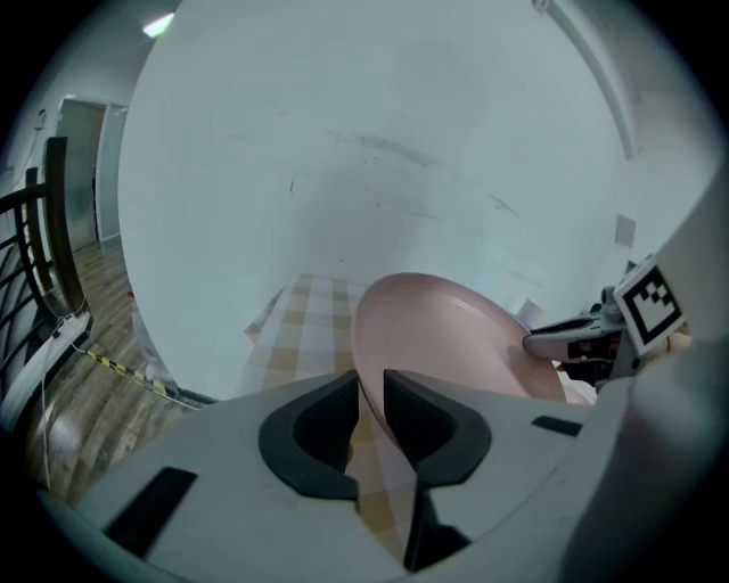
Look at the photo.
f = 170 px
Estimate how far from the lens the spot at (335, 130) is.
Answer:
It's about 9.1 inches away.
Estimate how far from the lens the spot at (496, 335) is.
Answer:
It's about 7.3 inches away.
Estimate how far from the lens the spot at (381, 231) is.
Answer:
It's about 13.1 inches away.
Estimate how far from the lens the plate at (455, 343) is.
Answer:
It's about 6.8 inches away.
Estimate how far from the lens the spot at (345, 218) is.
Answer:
It's about 12.2 inches away.
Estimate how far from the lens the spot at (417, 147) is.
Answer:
It's about 10.4 inches away.
